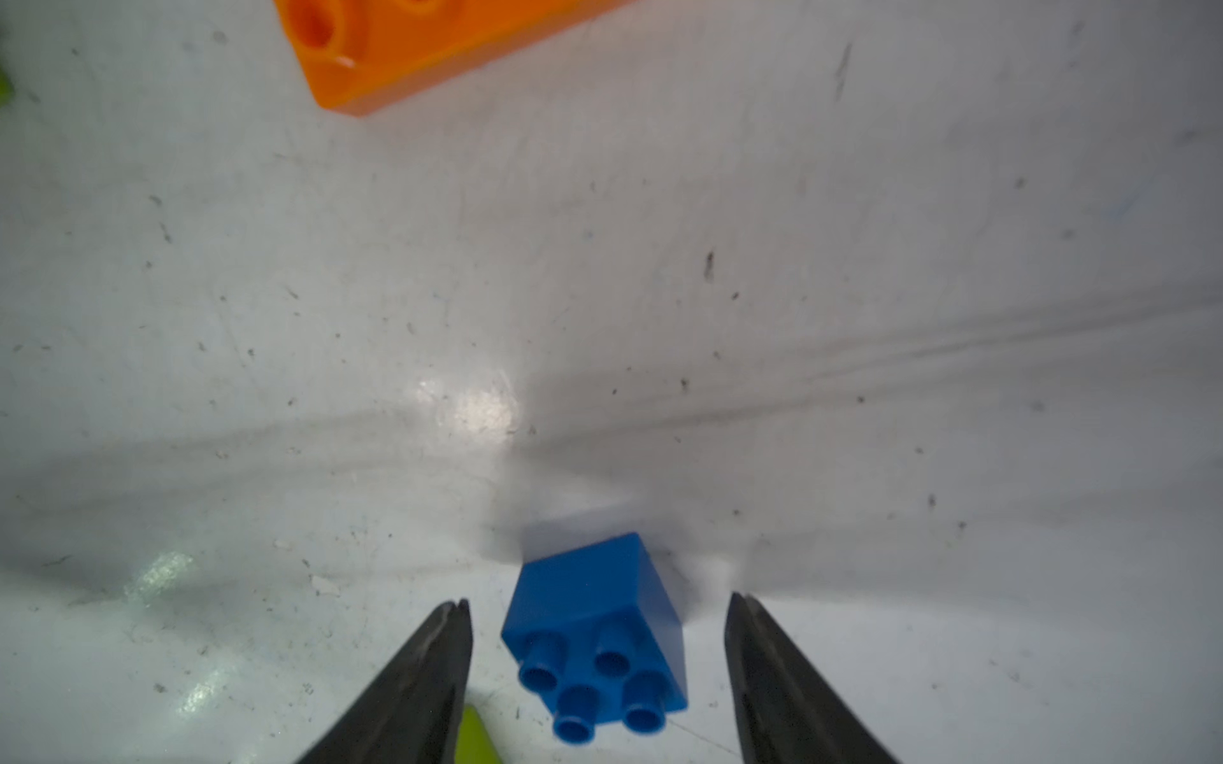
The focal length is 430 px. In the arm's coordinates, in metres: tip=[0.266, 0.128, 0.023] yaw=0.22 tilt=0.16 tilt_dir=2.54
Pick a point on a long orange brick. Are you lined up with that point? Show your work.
Long orange brick: at (424, 46)
Spot straight below the gripper: (599, 626)
Offset right in the image ≈ -0.026 m
Offset up in the image ≈ 0.101 m
Image right, in the arm's axes = (cos(yaw), sin(yaw)) = (cos(0.22), sin(0.22)) = (0.976, 0.218)
Image up, in the arm's axes = (-sin(yaw), cos(yaw)) = (-0.218, 0.976)
Move = offset right × image right + offset up × image up = -0.026 × (0.976, 0.218) + 0.101 × (-0.218, 0.976) = (-0.047, 0.093) m
Goal = tip + move = (0.266, 0.128) + (-0.047, 0.093) = (0.219, 0.221) m
Distance to move = √((-0.047)² + 0.093²) = 0.104 m
Lined up (within 0.02 m)? 0.104 ≥ 0.02, so no
